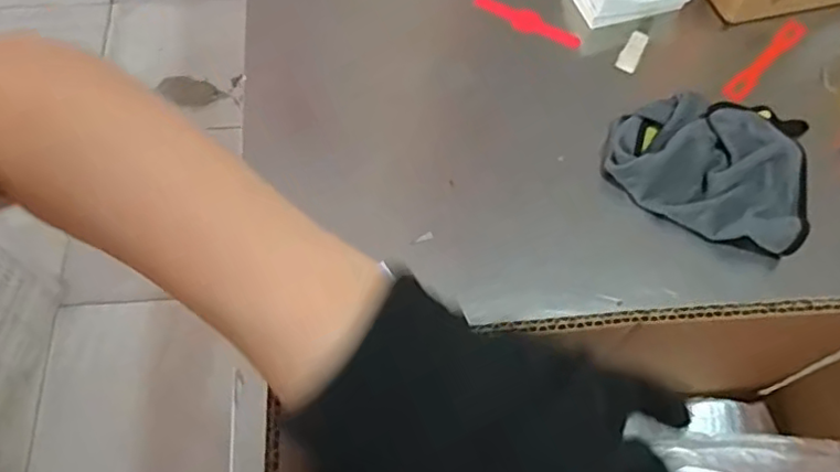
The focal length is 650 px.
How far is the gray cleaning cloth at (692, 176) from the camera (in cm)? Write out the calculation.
Opposite edges: (604, 141), (806, 193)
Physical size ≈ 23.5 cm
Apparent size = √((806 − 604)² + (193 − 141)²) = 209 px
Depth = focal length × physical size ÷ apparent size = 650 × 23.5 ÷ 209 = 73.1 cm
